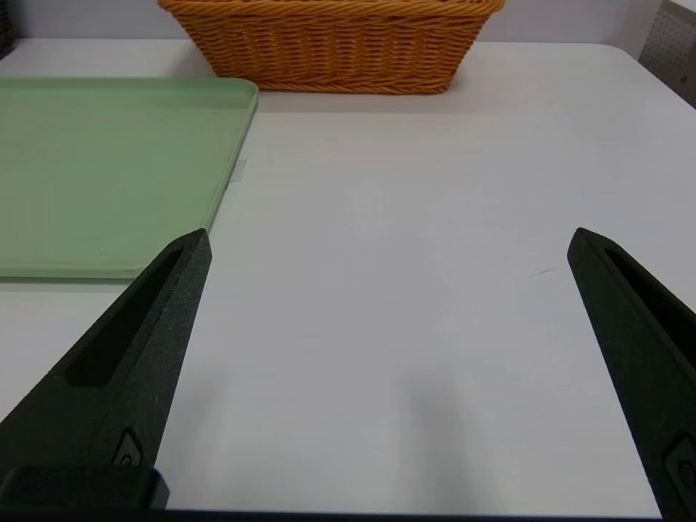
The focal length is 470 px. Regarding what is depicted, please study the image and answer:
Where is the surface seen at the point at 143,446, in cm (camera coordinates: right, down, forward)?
(-3.5, 3.1, 7.9)

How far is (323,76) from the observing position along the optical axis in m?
0.443

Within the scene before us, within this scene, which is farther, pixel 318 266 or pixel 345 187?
pixel 345 187

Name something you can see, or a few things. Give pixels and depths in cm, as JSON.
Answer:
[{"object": "tray", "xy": [47, 167], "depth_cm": 34.8}]

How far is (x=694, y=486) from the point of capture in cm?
7.1

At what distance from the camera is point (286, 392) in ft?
0.694

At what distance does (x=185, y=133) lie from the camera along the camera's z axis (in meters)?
0.390

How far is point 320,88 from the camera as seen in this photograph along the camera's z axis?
45.5 centimetres

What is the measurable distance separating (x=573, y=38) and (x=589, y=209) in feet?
1.202

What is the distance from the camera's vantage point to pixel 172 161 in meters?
0.356

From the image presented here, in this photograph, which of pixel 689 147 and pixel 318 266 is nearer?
pixel 318 266

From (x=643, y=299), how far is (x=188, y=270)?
9.6cm

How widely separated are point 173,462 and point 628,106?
1.557 ft

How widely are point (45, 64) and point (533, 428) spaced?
23.74 inches

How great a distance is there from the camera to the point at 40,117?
41.1cm

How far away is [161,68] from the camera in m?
0.508

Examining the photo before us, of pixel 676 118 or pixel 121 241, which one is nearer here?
pixel 121 241

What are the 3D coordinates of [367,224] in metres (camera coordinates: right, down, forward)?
(0.012, -0.024, 0.304)
